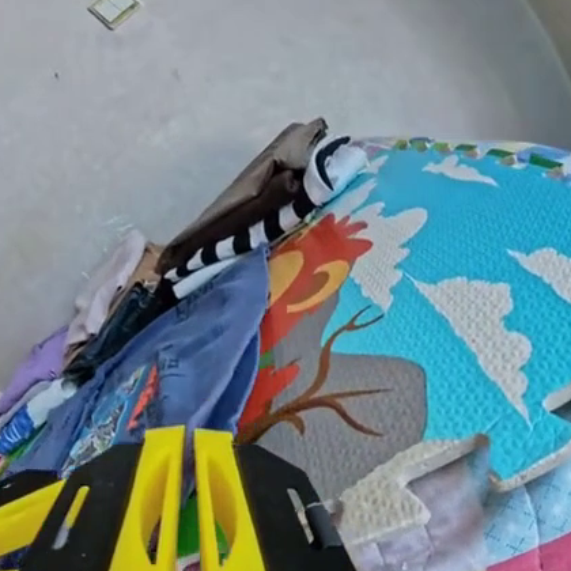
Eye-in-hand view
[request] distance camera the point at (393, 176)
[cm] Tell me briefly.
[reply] About 58.4 cm from the camera.
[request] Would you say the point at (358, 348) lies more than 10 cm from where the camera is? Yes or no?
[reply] Yes
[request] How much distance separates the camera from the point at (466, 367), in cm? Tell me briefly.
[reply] Estimated at 22.4 cm.
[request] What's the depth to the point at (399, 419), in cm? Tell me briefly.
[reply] Looks like 22.3 cm.
